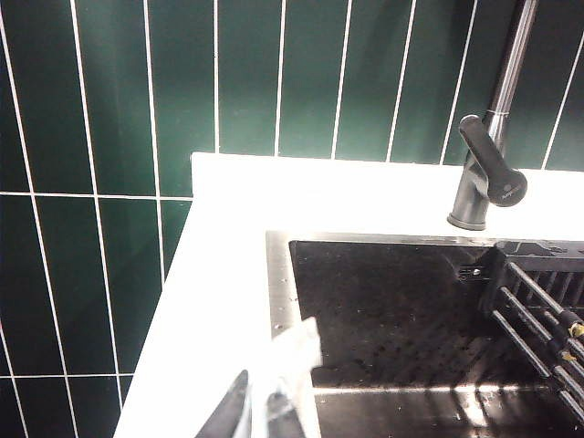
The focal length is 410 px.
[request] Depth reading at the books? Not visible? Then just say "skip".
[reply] skip
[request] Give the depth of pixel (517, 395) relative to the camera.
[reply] approximately 0.532 metres
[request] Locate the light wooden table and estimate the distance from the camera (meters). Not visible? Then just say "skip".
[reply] skip
